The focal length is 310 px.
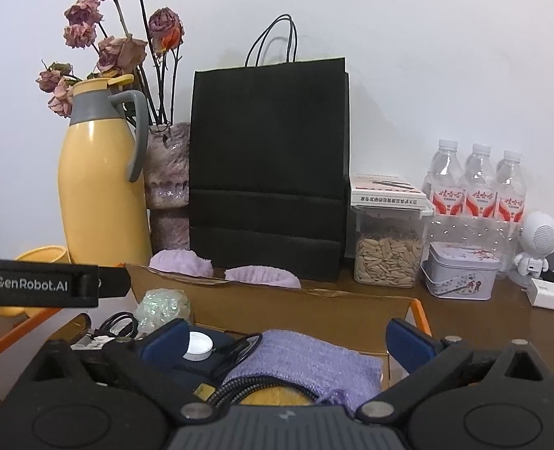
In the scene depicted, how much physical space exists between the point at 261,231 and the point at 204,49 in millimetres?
391

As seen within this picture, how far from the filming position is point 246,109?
44.4 cm

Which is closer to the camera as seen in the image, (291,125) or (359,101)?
(291,125)

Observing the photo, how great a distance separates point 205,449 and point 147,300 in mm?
281

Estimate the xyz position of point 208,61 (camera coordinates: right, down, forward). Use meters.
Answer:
(-0.137, -0.327, 0.545)

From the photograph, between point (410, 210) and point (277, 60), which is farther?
point (277, 60)

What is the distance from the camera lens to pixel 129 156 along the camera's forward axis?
39.3 cm

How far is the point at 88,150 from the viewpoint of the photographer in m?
0.356

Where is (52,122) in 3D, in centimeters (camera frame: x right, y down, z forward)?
(-68.2, -32.4, 71.7)

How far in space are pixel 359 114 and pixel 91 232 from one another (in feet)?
1.517

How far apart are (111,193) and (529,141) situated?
692mm

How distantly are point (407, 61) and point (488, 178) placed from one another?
24.3 cm

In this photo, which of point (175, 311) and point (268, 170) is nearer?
point (175, 311)

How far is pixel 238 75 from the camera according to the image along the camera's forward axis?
0.438 meters

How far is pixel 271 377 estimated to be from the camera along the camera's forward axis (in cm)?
16.3

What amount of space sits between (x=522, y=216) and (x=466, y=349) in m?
0.491

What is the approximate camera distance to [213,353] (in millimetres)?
239

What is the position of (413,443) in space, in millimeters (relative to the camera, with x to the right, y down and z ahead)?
(24, 39, 41)

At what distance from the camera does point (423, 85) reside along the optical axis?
17.71 inches

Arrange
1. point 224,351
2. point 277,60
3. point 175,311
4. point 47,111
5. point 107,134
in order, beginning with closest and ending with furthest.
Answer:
point 224,351 → point 175,311 → point 107,134 → point 277,60 → point 47,111

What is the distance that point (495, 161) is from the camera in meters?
0.436

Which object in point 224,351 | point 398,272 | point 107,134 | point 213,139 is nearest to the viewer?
point 224,351

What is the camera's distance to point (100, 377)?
75 mm
